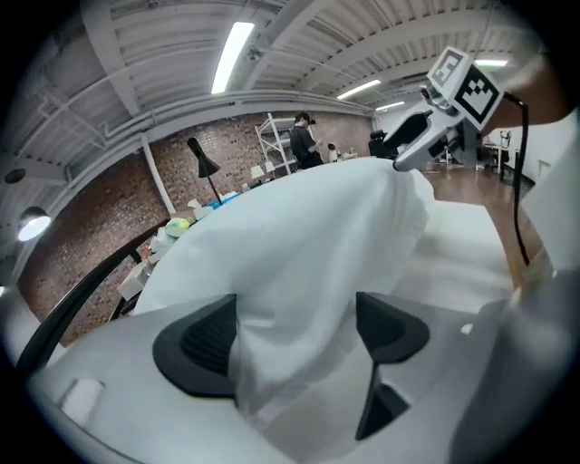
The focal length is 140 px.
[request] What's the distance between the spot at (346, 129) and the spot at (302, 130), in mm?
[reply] About 4022 mm.
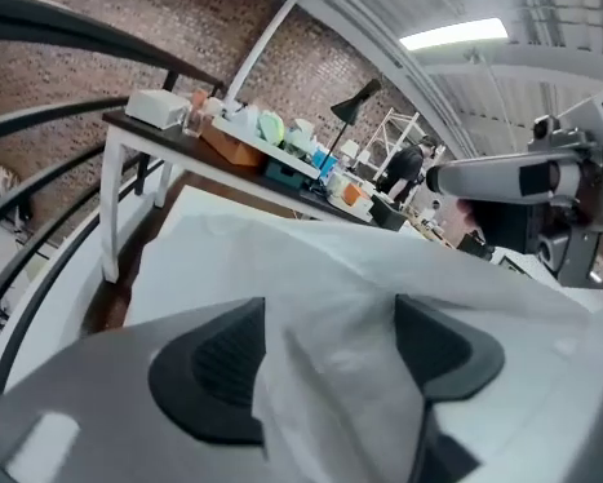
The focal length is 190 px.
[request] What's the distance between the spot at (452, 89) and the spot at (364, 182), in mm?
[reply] About 2913 mm.
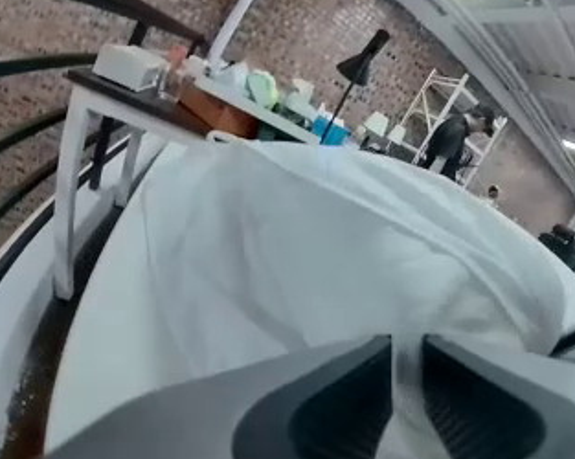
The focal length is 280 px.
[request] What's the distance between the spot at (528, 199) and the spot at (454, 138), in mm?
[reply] About 4203 mm.
